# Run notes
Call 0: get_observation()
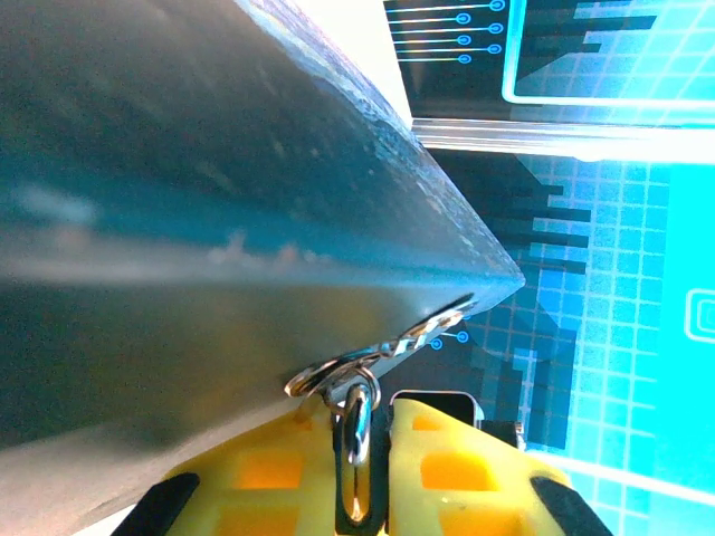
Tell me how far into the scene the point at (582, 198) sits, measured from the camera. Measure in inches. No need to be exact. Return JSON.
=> {"value_in": 28}
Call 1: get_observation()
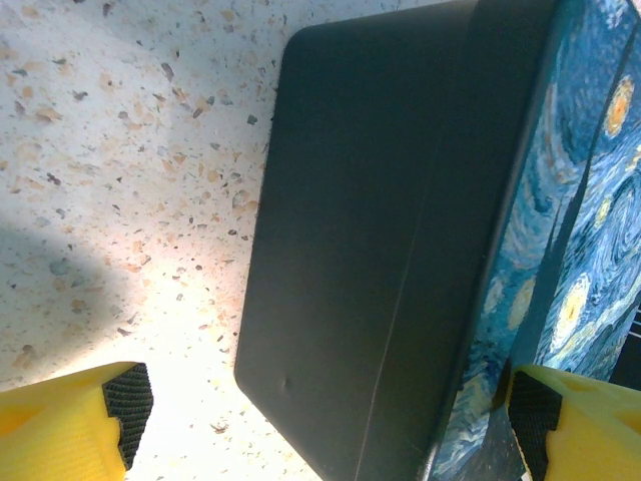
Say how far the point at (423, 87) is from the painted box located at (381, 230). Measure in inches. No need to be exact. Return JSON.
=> {"value_in": 1}
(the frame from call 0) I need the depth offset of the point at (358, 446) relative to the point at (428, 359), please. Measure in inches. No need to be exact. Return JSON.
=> {"value_in": -25}
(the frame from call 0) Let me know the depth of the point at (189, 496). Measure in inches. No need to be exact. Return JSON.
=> {"value_in": 2}
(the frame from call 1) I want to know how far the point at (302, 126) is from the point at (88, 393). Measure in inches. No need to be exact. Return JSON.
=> {"value_in": 3}
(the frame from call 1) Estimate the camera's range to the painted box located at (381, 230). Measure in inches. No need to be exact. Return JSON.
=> {"value_in": 3}
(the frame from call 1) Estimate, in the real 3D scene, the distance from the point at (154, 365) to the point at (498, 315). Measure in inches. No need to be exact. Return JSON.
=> {"value_in": 4}
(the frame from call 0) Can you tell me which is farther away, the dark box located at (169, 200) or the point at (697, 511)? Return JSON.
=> {"value": "point at (697, 511)"}
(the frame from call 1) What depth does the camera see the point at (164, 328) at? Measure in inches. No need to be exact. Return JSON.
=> {"value_in": 4}
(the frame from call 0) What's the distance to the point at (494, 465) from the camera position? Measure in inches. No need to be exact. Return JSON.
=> {"value_in": 3}
